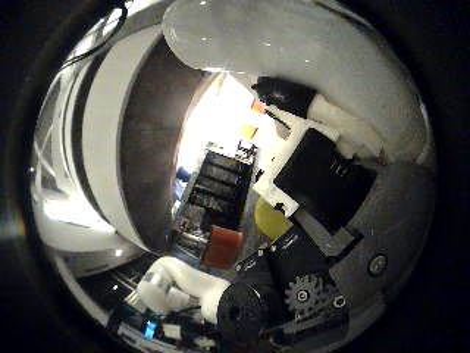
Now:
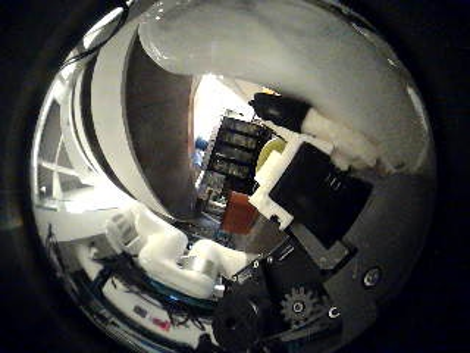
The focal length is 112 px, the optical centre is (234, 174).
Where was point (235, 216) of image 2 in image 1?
[216, 251]
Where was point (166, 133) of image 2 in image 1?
[153, 160]
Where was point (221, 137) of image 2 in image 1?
[203, 170]
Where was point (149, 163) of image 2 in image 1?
[131, 190]
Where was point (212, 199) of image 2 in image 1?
[189, 232]
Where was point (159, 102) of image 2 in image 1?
[153, 127]
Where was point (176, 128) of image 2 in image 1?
[163, 157]
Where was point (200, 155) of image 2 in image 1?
[179, 185]
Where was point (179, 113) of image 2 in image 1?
[169, 142]
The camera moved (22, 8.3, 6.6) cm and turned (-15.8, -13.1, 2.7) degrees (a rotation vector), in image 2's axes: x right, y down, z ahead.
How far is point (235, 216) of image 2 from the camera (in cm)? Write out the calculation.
Match in image 1: (216, 251)
Lens distortion: too large to triangulate
Depth by eye ≈ 274.7 cm
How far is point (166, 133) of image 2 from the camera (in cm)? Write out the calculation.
Match in image 1: (153, 160)
Lens distortion: too large to triangulate
Depth by eye ≈ 190.8 cm
